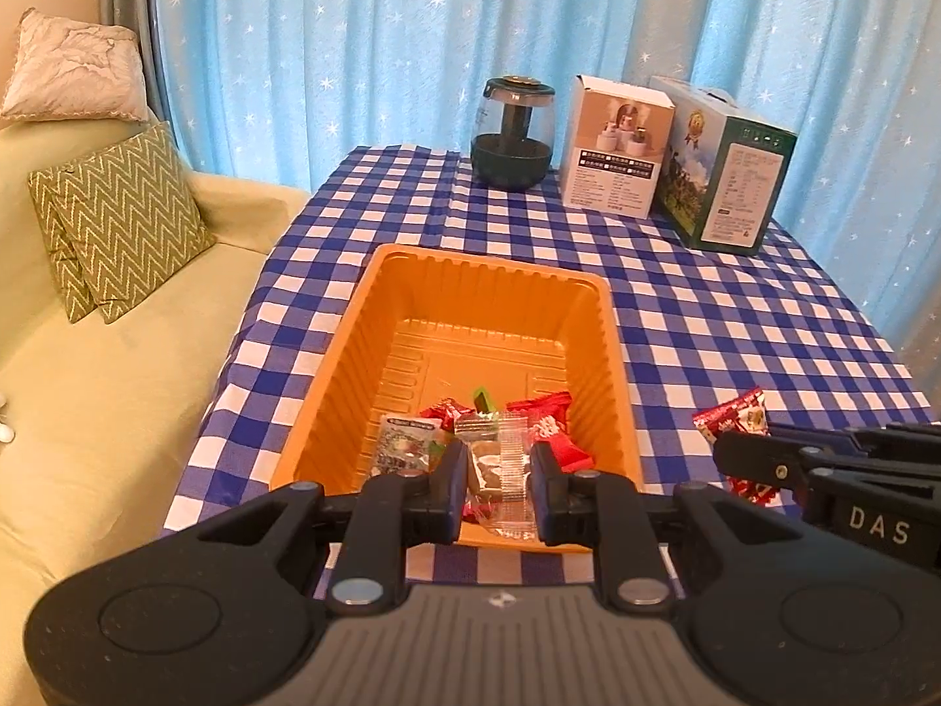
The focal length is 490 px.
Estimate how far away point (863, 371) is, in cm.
49.4
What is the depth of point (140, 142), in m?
0.875
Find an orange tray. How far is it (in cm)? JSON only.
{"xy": [435, 324], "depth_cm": 46.0}
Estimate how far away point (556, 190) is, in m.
0.745
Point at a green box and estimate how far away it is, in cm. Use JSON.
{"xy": [726, 162], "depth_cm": 57.3}
